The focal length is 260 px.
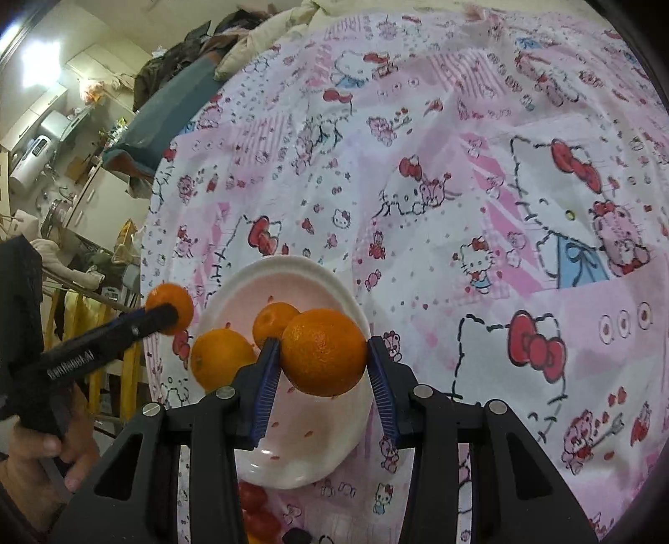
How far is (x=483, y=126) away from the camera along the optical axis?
18.1 cm

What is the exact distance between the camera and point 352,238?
0.707 feet

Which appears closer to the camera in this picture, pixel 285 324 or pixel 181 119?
pixel 285 324

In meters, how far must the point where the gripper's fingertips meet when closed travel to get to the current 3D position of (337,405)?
0.073

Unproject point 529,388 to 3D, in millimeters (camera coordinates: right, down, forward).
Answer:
(116, 62, 102)

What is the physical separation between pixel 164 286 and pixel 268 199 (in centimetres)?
16.1

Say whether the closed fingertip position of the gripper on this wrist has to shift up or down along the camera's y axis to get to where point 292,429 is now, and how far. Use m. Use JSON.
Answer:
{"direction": "down", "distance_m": 0.087}

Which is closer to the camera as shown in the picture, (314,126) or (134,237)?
(314,126)

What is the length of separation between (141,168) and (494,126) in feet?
1.695

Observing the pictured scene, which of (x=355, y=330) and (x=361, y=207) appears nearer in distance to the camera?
(x=355, y=330)

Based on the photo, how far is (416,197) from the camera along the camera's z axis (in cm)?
19.6

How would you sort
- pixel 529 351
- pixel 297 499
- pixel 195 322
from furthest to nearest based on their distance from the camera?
pixel 195 322, pixel 297 499, pixel 529 351

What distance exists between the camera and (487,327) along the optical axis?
5.18 inches

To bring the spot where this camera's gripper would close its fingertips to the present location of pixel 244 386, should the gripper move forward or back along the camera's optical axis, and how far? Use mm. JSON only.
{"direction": "back", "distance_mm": 49}

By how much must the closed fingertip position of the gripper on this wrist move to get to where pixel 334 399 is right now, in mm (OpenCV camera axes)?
(6, 54, 49)

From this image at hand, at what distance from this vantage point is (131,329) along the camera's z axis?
135 mm

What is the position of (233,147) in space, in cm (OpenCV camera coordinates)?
(-14.2, -20.4, 34.9)

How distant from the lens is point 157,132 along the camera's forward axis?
34.5cm

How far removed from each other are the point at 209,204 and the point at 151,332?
0.238m

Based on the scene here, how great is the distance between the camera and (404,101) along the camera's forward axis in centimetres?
24.3

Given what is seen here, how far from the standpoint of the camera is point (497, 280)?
138 millimetres

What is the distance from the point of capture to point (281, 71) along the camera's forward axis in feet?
1.289

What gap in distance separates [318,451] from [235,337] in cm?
11.7

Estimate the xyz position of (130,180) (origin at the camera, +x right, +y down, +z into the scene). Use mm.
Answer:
(-583, -295, 572)

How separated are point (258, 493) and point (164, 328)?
0.164 metres

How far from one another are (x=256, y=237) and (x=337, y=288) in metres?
0.134

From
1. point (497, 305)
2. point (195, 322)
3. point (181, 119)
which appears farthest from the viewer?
point (181, 119)
